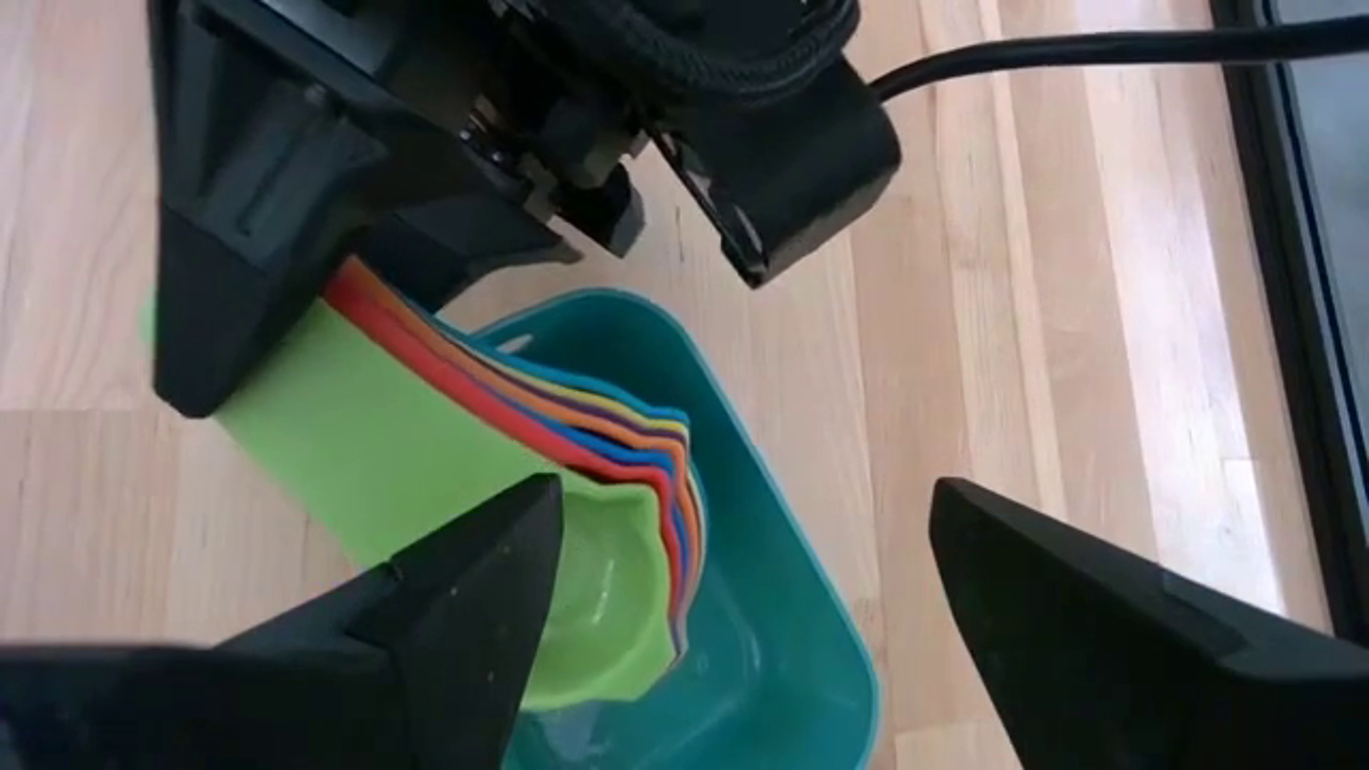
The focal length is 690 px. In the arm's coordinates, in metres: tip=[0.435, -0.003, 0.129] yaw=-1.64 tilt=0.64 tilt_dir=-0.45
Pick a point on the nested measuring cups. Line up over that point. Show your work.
Nested measuring cups: at (608, 582)
Spot straight below the gripper: (673, 514)
Gap right in the picture ≈ -0.013 m
Gap up in the picture ≈ -0.015 m
Picture right, in the arm's axes = (cos(yaw), sin(yaw)) = (cos(-1.64), sin(-1.64)) = (-0.069, -0.998)
Picture up, in the arm's axes = (-sin(yaw), cos(yaw)) = (0.998, -0.069)
Move = gap right × picture right + gap up × picture up = -0.013 × (-0.069, -0.998) + (-0.015) × (0.998, -0.069) = (-0.014, 0.014) m
Target = tip + move = (0.435, -0.003) + (-0.014, 0.014) = (0.421, 0.011) m
Length of the move = √((-0.014)² + 0.014²) = 0.01980 m
Already lined up (within 0.02 m)? 0.01980 < 0.02, so yes
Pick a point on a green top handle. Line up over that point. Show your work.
Green top handle: at (321, 366)
Spot straight below the gripper: (673, 514)
Gap right in the picture ≈ -0.073 m
Gap up in the picture ≈ 0.026 m
Picture right, in the arm's axes = (cos(yaw), sin(yaw)) = (cos(-1.64), sin(-1.64)) = (-0.069, -0.998)
Picture up, in the arm's axes = (-sin(yaw), cos(yaw)) = (0.998, -0.069)
Move = gap right × picture right + gap up × picture up = -0.073 × (-0.069, -0.998) + 0.026 × (0.998, -0.069) = (0.031, 0.071) m
Target = tip + move = (0.435, -0.003) + (0.031, 0.071) = (0.466, 0.068) m
Length of the move = √(0.031² + 0.071²) = 0.077 m
Already lined up (within 0.02 m)? 0.077 ≥ 0.02, so no
